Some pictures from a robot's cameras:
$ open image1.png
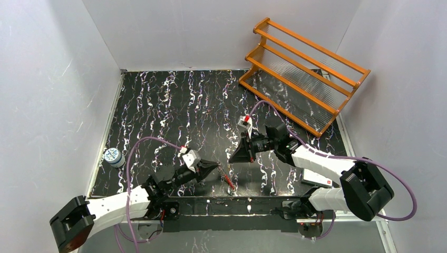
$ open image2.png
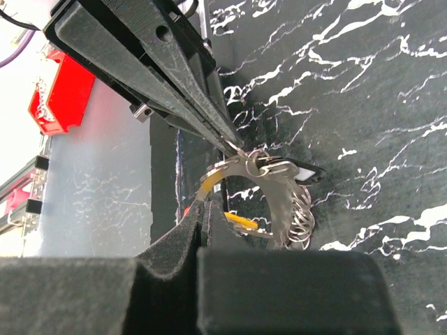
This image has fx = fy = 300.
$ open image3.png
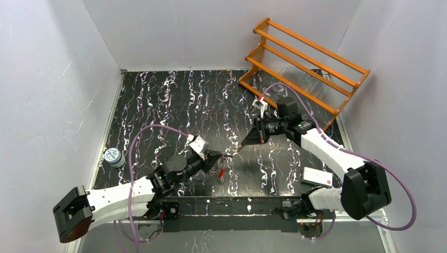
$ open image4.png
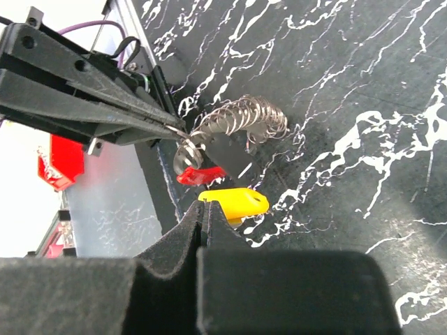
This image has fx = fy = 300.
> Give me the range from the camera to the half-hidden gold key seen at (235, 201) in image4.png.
From the lens, the half-hidden gold key seen at (235, 201) in image4.png is about 16.4cm away.
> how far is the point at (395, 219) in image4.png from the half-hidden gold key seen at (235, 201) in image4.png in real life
The Euclidean distance from the half-hidden gold key seen at (235, 201) in image4.png to the point at (395, 219) in image4.png measures 15.1cm.
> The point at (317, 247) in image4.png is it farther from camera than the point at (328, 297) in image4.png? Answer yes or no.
Yes
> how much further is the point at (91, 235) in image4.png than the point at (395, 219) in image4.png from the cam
The distance from the camera to the point at (91, 235) in image4.png exceeds that to the point at (395, 219) in image4.png by 44.9cm.
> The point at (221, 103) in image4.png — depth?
The point at (221, 103) in image4.png lies at roughly 39.5cm from the camera.
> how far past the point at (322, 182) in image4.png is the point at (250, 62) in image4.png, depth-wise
How much farther the point at (250, 62) in image4.png is than the point at (322, 182) in image4.png from the camera: 7.8cm.
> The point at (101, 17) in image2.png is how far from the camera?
The distance between the lens and the point at (101, 17) in image2.png is 17.0cm.
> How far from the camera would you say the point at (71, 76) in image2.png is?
Relative to the camera, the point at (71, 76) in image2.png sits at a depth of 63.6cm.
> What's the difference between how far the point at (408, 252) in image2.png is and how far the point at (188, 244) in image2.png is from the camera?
The additional distance from the camera to the point at (408, 252) in image2.png, beyond the point at (188, 244) in image2.png, is 12.4cm.
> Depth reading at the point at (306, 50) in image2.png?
The point at (306, 50) in image2.png sits 32.5cm from the camera.
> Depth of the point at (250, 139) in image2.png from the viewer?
The point at (250, 139) in image2.png lies at roughly 33.7cm from the camera.
